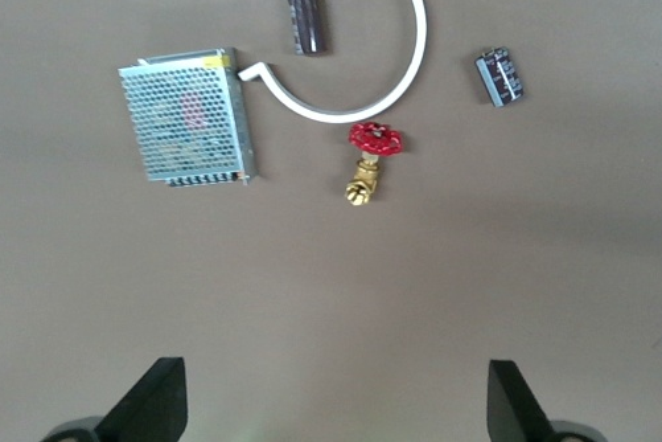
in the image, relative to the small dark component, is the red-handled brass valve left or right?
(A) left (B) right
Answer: A
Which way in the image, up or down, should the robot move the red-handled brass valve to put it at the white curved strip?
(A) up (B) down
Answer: A
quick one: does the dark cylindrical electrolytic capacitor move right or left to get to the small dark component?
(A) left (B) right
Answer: B
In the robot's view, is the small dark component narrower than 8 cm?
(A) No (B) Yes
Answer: B
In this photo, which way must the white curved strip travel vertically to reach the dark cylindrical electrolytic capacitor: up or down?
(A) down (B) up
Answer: B
